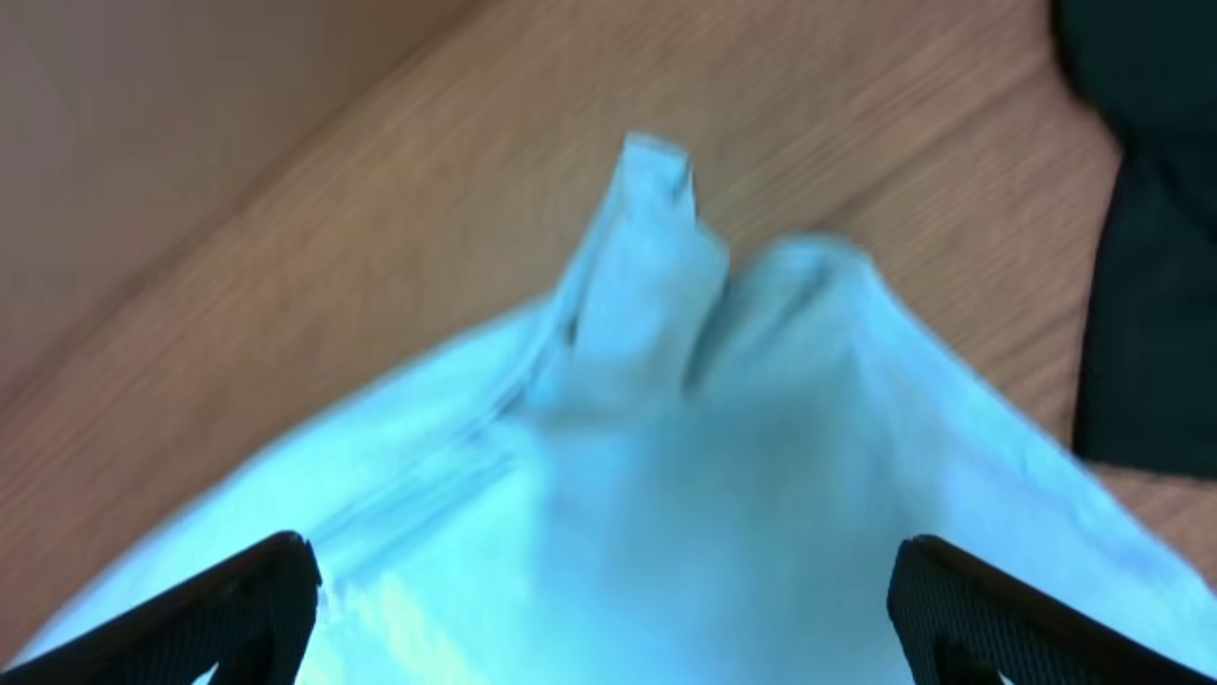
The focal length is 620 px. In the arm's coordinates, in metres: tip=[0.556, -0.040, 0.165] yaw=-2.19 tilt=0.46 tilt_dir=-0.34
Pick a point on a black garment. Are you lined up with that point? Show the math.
Black garment: pixel (1138, 44)
Going straight down, the gripper lands at: (659, 427)
Error right in the image: about 0.180 m
Error up in the image: about 0.149 m
Image right, in the arm's axes = (cos(yaw), sin(yaw)) = (cos(-2.19), sin(-2.19)) = (-0.580, -0.814)
Image up, in the arm's axes = (-sin(yaw), cos(yaw)) = (0.814, -0.580)
Move = error right * image right + error up * image up = 0.180 * (-0.580, -0.814) + 0.149 * (0.814, -0.580) = (0.017, -0.233) m
Goal = tip + move = (0.556, -0.040) + (0.017, -0.233) = (0.573, -0.273) m
Length of the move = sqrt(0.017^2 + (-0.233)^2) = 0.234 m
Lined up (within 0.02 m)? 0.234 >= 0.02, so no
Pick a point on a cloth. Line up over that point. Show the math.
Cloth: pixel (611, 503)
Going straight down, the gripper lands at: (659, 427)
Error right in the image: about -0.020 m
Error up in the image: about -0.033 m
Image right, in the arm's axes = (cos(yaw), sin(yaw)) = (cos(-2.19), sin(-2.19)) = (-0.580, -0.814)
Image up, in the arm's axes = (-sin(yaw), cos(yaw)) = (0.814, -0.580)
Move = error right * image right + error up * image up = -0.020 * (-0.580, -0.814) + (-0.033) * (0.814, -0.580) = (-0.015, 0.035) m
Goal = tip + move = (0.556, -0.040) + (-0.015, 0.035) = (0.541, -0.005) m
Length of the move = sqrt((-0.015)^2 + 0.035^2) = 0.038 m
Already lined up (within 0.02 m)? 0.038 >= 0.02, so no
